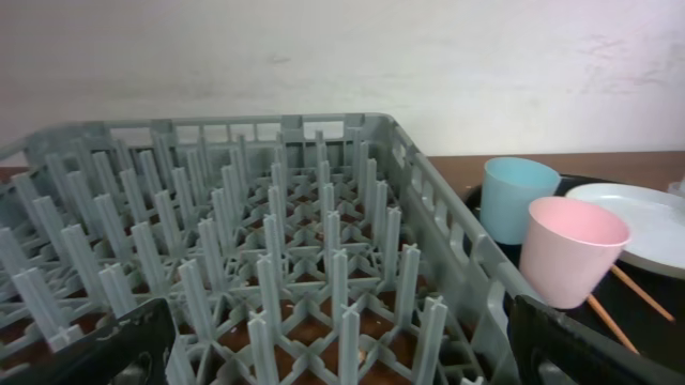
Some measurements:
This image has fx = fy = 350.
To slide the pink-white cup seen at (572, 268) toward the centre of the photo, which side of it should you push on, left or right? right
Measured horizontally, which side edge of the photo is a shorter distance from the light blue cup seen at (524, 175): left or right? right
If someone looks at this photo as it is, which side, right or left, should they search for the light blue cup seen at (524, 175)? right
